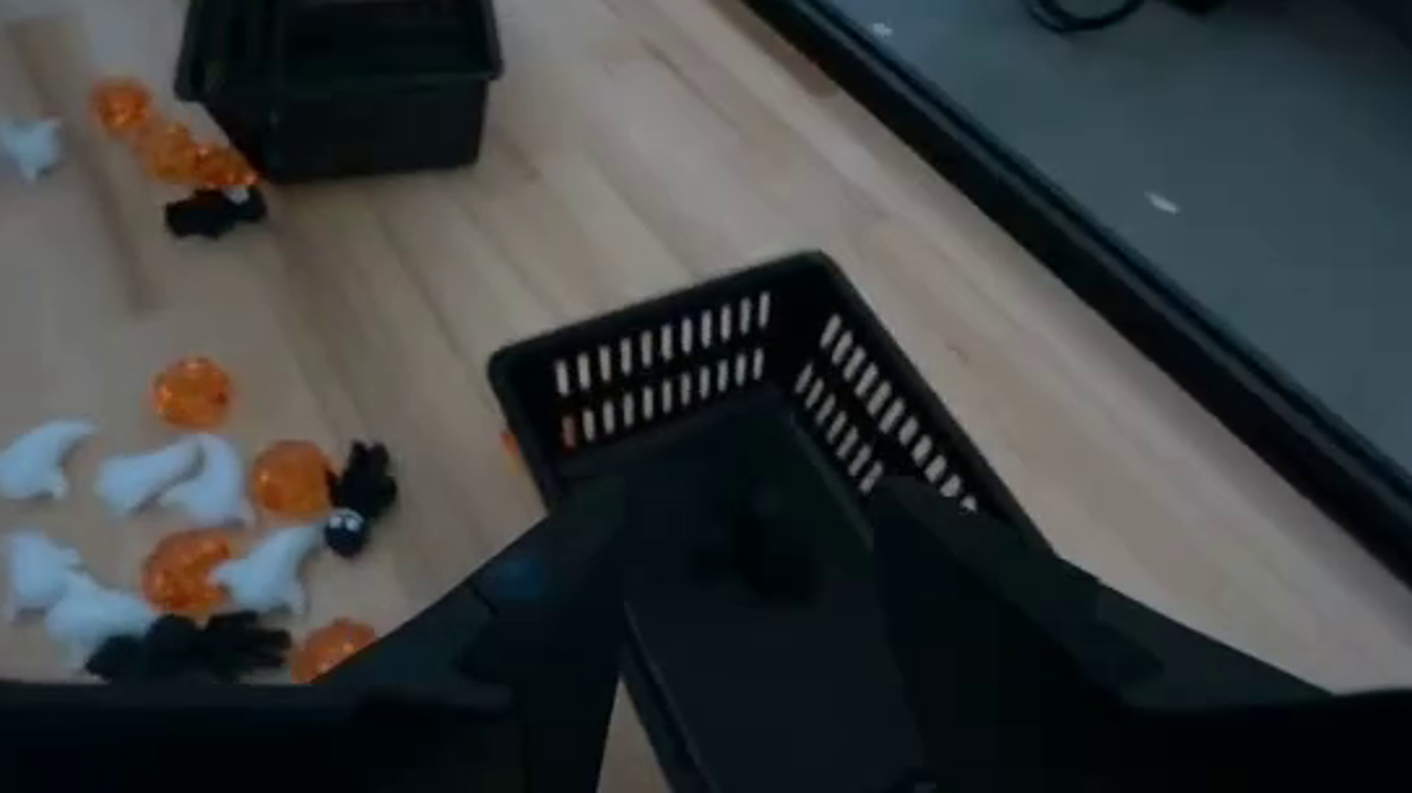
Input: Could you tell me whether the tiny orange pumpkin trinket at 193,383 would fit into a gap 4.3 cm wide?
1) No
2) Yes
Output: 2
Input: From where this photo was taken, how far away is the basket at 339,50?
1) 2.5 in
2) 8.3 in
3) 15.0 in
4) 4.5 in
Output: 3
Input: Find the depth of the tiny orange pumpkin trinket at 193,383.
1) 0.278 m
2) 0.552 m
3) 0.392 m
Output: 1
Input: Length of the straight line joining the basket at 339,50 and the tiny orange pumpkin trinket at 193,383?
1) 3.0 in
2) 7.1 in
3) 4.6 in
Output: 2
